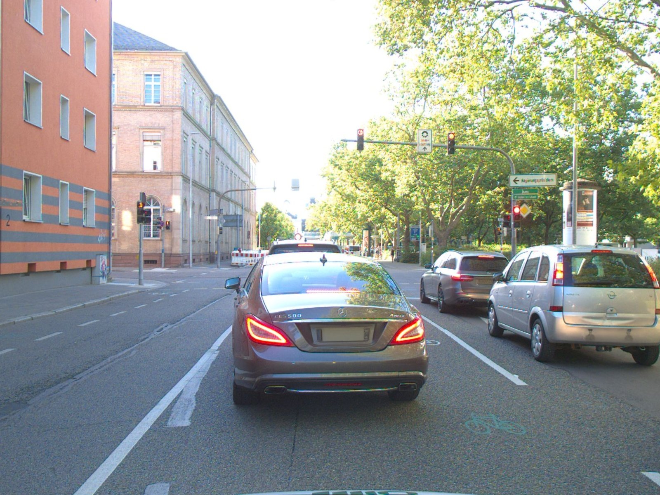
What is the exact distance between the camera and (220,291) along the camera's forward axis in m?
23.1

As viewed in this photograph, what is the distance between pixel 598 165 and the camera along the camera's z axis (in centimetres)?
5124

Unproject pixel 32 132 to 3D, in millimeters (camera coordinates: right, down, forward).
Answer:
(-8809, -3242, 19708)

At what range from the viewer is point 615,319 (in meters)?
8.93

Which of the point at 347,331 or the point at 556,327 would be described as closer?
the point at 347,331

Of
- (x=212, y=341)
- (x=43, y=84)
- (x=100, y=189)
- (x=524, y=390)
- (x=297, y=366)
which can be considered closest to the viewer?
(x=297, y=366)

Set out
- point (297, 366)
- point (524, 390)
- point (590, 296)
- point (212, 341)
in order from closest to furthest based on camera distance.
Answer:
point (297, 366), point (524, 390), point (590, 296), point (212, 341)

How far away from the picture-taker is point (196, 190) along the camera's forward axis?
4984 centimetres

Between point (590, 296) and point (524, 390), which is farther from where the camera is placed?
point (590, 296)

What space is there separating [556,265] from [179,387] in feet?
17.4

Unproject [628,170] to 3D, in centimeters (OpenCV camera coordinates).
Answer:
(794, -194, 1769)

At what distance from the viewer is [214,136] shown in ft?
186

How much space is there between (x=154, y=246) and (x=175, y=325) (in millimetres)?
31998

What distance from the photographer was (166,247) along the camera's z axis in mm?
44156

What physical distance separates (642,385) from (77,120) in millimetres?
20842

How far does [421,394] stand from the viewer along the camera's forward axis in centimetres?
639

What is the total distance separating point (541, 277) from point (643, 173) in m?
10.6

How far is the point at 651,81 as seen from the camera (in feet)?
54.2

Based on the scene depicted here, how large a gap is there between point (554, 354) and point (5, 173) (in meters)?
15.1

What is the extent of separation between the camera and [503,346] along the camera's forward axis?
34.8 ft

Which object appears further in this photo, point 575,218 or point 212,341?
point 575,218

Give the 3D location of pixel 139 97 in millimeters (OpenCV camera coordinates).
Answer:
(-12603, -9461, 44081)

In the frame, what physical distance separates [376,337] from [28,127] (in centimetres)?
1692
